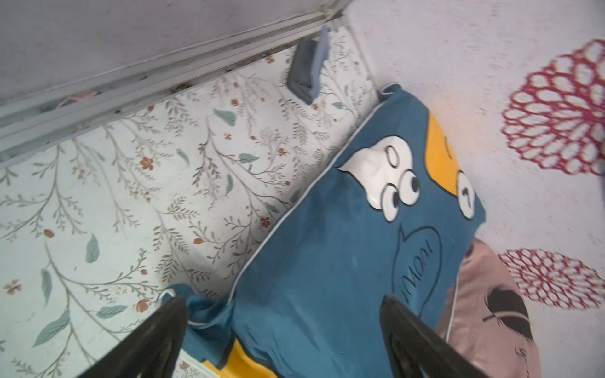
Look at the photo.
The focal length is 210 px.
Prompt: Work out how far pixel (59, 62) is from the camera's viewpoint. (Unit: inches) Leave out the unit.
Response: 8.4

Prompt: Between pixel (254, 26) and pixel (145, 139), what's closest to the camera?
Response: pixel (145, 139)

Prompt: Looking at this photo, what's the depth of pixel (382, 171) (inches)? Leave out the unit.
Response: 13.2

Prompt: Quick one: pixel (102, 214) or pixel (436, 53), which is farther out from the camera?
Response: pixel (436, 53)

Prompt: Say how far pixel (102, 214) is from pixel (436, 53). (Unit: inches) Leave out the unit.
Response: 23.7

